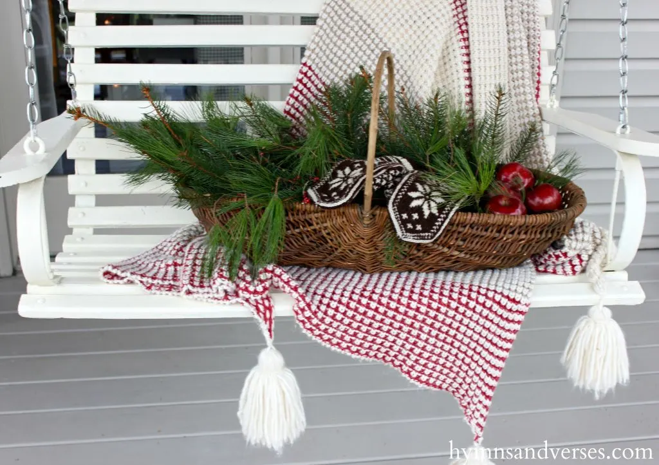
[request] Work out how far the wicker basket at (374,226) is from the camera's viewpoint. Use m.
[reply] 1.72 metres or so.
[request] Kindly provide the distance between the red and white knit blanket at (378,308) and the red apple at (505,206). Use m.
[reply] Just about 0.29 metres.
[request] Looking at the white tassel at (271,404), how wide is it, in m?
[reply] I'd put it at 0.11 metres.
